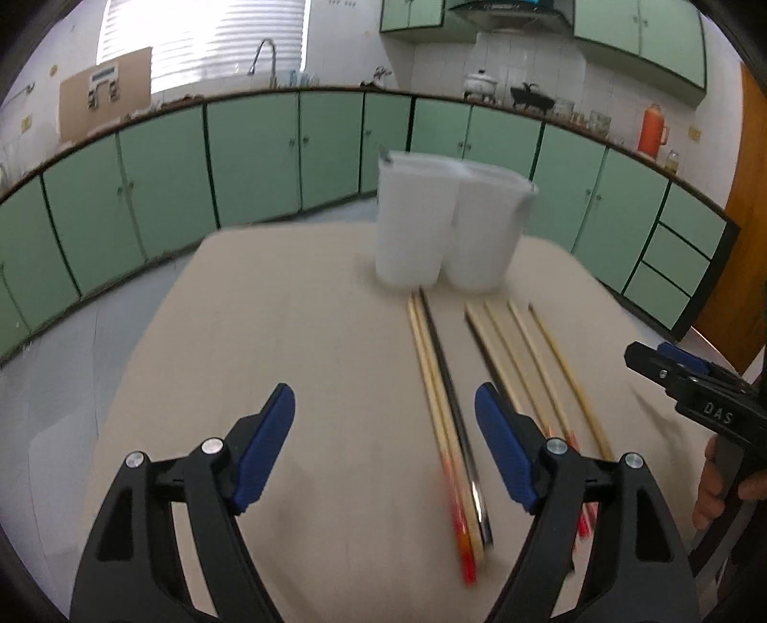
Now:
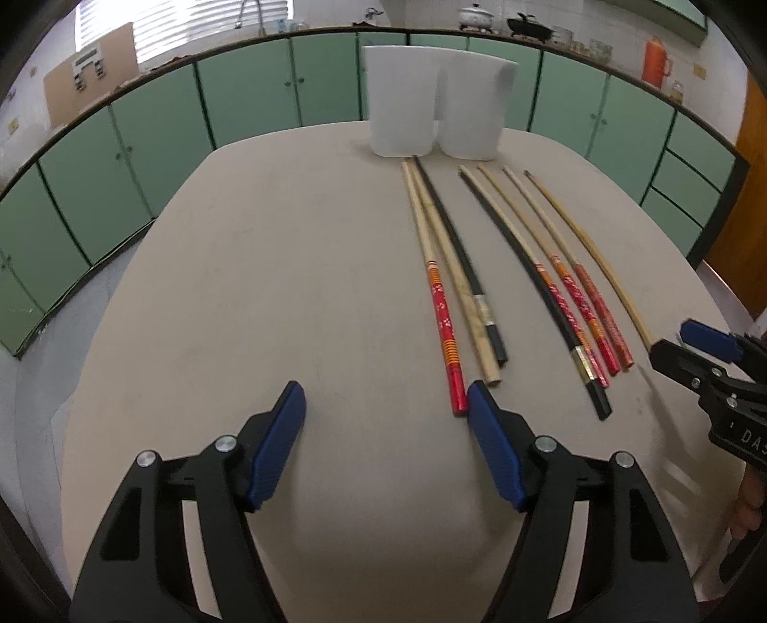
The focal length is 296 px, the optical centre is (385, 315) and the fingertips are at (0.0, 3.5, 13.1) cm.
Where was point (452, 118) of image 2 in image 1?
[464, 250]
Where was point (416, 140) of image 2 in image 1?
[423, 268]
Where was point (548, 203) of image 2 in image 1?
[550, 351]
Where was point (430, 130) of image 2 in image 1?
[439, 261]
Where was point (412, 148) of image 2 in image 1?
[418, 276]
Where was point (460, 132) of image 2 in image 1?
[469, 264]
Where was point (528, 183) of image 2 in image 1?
[532, 324]
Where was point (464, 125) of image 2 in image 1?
[475, 258]
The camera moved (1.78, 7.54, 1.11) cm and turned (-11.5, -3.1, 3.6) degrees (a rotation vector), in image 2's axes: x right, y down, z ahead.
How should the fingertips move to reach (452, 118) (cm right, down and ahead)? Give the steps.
Match in image 1: (464, 250)
Lens distortion: too large to triangulate
Depth by eye ≈ 24.3 cm
Right of the camera ≈ 6.7 cm
Down from the camera ≈ -19.8 cm
From the fingertips = (right, down, depth) - fingertips = (6.7, -19.8, 24.3) - (0.0, 3.5, 13.1) = (6.7, -23.3, 11.2) cm
Between the fingers? no
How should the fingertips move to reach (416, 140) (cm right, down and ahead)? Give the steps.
Match in image 1: (423, 268)
Lens distortion: too large to triangulate
Depth by eye ≈ 26.0 cm
Right of the camera ≈ 3.1 cm
Down from the camera ≈ -17.7 cm
From the fingertips = (right, down, depth) - fingertips = (3.1, -17.7, 26.0) - (0.0, 3.5, 13.1) = (3.1, -21.2, 12.9) cm
Between the fingers? no
